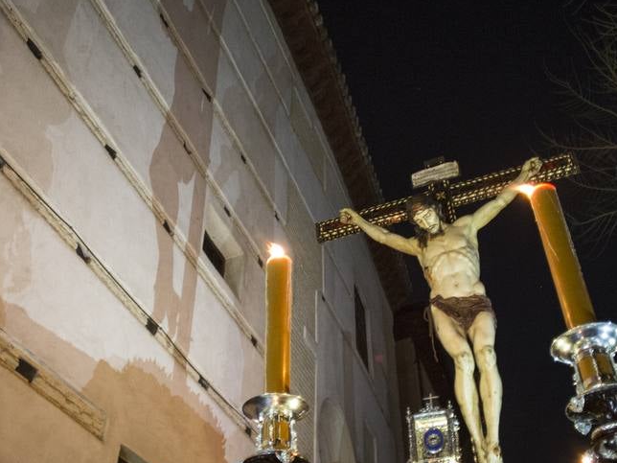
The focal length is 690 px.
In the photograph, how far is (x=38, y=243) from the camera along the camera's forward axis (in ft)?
17.1

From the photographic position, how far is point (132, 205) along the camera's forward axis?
266 inches

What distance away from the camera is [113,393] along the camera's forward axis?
18.1ft

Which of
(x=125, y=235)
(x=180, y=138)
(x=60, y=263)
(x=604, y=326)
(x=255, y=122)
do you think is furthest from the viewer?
(x=255, y=122)

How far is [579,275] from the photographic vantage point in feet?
8.68

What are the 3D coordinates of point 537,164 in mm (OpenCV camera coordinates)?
(1764, -503, 5353)

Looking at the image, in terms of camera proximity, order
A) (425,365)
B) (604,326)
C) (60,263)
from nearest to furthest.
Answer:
(604,326), (60,263), (425,365)

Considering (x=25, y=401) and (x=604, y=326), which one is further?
(x=25, y=401)

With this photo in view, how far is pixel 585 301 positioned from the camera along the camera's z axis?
255 cm

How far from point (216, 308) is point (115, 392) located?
2.55m

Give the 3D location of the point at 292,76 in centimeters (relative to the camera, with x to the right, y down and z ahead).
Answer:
(-30, -299, 1390)

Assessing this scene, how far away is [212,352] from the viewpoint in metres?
7.58

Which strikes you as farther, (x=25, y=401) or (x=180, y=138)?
(x=180, y=138)

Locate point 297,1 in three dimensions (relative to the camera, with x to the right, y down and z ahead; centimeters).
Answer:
(-20, -426, 1346)

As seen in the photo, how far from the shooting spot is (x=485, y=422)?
4.75 metres

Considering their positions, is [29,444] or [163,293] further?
[163,293]

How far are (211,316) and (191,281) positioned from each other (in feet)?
1.85

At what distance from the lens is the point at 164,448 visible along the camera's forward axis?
19.8 feet

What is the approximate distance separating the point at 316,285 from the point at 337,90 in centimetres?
480

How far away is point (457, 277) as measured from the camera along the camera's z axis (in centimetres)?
536

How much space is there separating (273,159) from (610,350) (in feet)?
31.0

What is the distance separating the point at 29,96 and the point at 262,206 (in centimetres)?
514

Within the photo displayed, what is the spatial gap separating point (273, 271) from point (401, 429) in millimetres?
14368
